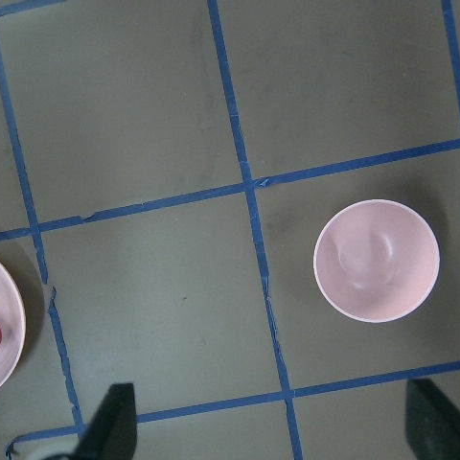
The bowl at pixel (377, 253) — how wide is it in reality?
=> Close to 11.8cm.
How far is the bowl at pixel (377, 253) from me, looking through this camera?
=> Its depth is about 46.5cm.
